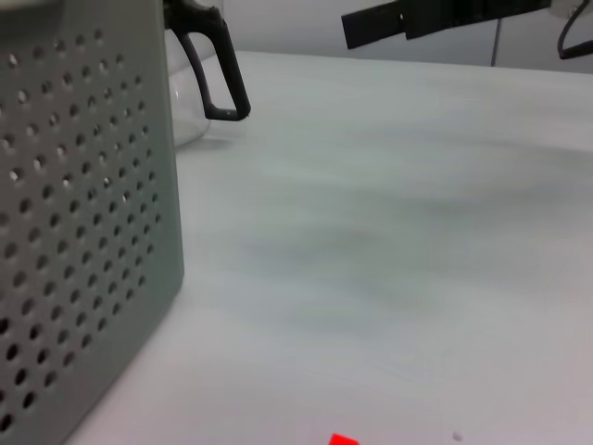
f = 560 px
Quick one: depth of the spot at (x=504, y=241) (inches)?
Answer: 13.7 in
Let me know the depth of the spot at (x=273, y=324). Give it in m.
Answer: 0.282 m
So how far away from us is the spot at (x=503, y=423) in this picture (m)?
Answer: 0.227 m
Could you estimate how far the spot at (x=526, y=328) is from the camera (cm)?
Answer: 27.7 cm
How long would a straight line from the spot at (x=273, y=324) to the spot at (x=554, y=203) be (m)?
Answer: 0.227 m
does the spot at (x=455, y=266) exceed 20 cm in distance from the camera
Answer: yes
